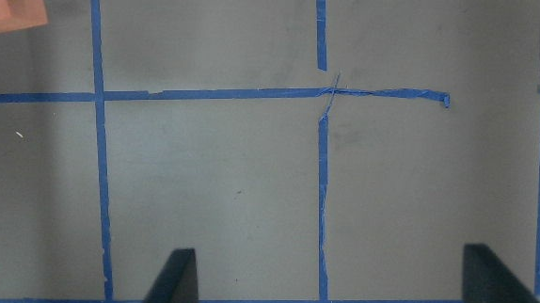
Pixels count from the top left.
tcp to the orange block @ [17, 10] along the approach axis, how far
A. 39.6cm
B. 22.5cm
B
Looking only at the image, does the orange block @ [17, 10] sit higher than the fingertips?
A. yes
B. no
A
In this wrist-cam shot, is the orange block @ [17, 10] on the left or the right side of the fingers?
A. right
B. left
B
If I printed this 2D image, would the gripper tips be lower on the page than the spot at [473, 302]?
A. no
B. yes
A
